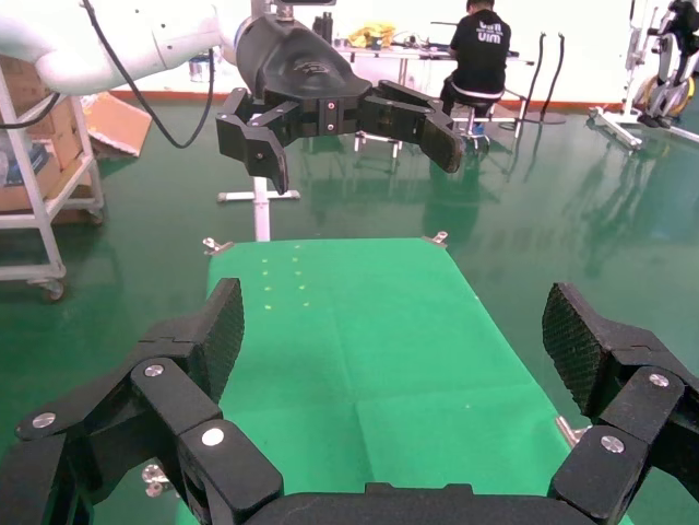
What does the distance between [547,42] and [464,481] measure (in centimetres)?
464.6

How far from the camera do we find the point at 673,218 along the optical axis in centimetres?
286.9

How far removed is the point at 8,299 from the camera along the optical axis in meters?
1.98

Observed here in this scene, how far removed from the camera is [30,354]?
1709mm

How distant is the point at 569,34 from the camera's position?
168.91 inches

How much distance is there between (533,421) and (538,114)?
445.8 cm

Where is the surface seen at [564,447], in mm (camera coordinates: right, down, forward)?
(325, 281, 704)

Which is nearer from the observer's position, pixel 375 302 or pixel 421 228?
pixel 375 302

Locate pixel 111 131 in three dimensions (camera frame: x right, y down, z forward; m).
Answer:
(-1.610, -0.885, 3.284)

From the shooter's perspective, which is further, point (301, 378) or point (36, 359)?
point (36, 359)

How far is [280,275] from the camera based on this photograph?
1.11 meters

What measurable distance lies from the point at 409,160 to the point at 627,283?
1.83 metres

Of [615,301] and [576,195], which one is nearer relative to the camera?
[615,301]

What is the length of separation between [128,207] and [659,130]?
4.51 meters

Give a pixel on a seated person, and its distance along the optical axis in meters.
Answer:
(480, 55), 3.288 meters

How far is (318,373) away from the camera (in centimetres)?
84.2

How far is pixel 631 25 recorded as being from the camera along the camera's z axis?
13.500 feet

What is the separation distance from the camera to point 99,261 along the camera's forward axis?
2.22 meters
